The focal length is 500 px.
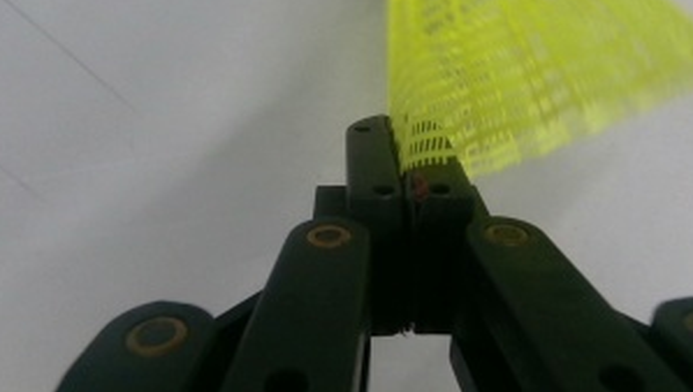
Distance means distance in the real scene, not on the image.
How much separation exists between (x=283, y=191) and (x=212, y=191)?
0.018m

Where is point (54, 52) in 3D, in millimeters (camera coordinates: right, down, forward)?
(-68, -33, 118)

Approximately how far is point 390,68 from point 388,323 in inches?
2.42

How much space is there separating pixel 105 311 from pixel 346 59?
8.7 centimetres

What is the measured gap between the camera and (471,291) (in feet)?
0.254

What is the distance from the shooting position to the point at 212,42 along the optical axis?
0.121 metres

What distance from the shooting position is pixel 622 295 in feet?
0.460

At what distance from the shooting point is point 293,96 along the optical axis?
0.409 feet

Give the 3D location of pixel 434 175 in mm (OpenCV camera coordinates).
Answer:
(16, -4, 92)

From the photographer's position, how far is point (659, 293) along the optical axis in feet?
0.463

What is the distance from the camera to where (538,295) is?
64mm

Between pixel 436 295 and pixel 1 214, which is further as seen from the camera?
pixel 1 214

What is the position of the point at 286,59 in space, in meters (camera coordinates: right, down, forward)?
(-0.015, -0.034, 0.123)

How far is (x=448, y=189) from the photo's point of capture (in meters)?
0.087

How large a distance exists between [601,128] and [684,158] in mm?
32

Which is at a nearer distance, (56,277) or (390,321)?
(390,321)

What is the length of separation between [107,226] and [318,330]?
85mm

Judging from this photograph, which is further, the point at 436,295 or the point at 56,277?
the point at 56,277

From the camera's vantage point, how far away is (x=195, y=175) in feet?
0.408

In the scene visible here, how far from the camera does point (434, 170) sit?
0.094 m

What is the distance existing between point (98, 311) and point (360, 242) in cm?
8.2
